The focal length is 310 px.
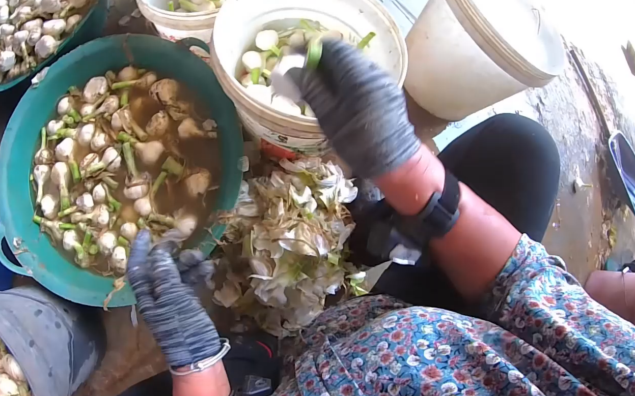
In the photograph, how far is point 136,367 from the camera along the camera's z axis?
59.4 cm

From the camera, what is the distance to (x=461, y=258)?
285 millimetres

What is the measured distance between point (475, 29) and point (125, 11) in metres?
0.865

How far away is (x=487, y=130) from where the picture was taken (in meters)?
0.352

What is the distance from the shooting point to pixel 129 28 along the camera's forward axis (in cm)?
63.7

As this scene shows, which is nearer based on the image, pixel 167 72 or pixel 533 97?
pixel 167 72

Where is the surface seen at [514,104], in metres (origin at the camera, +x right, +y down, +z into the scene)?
(0.668, -0.315, 0.854)

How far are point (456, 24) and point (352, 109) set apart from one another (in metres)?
0.426

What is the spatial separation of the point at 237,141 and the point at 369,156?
1.065ft

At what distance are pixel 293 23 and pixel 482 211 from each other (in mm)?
497

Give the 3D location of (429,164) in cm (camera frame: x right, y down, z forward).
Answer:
(10.4, -3.2, 27.6)

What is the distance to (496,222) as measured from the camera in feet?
0.911

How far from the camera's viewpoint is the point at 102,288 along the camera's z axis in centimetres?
47.0

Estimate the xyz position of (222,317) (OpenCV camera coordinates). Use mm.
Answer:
(-205, 268, 641)

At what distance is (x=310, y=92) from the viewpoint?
25.7 cm

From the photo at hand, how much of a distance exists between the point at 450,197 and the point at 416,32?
1.730 ft

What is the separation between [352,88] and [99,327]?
2.355 feet

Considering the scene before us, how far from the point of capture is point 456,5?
45.1 cm

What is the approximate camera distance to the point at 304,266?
1.765 ft
